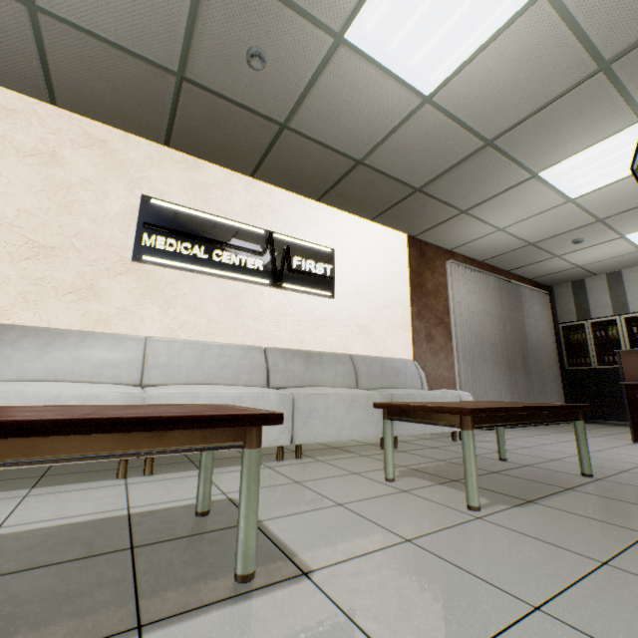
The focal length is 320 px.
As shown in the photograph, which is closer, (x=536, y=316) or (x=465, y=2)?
(x=465, y=2)

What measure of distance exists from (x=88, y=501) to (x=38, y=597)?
93cm

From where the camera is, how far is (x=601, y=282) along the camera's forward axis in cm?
731

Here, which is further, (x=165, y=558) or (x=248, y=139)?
(x=248, y=139)

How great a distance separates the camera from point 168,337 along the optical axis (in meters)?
3.30

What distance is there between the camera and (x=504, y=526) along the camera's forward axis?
1.50 m

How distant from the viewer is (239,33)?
2.46 m

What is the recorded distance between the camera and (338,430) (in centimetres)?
311

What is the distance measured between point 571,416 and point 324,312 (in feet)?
9.24

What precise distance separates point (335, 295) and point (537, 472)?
294 centimetres

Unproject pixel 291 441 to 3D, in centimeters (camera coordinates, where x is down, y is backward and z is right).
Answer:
(110, -288, -25)

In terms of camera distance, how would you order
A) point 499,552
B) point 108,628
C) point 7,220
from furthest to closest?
point 7,220
point 499,552
point 108,628

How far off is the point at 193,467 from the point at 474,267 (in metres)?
5.96

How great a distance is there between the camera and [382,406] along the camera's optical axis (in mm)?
2293

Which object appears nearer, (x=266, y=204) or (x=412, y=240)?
(x=266, y=204)

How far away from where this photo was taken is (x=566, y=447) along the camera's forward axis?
148 inches

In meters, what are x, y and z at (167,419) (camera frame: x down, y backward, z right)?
(0.30, -0.96, -0.46)

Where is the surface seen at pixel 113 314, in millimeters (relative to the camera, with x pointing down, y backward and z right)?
(-43, -3080, -1988)

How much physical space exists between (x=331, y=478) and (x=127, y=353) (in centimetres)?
208

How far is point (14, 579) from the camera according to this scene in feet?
3.42

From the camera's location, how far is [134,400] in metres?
2.28

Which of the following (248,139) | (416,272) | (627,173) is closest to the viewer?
(248,139)

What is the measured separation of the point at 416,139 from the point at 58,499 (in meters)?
4.23
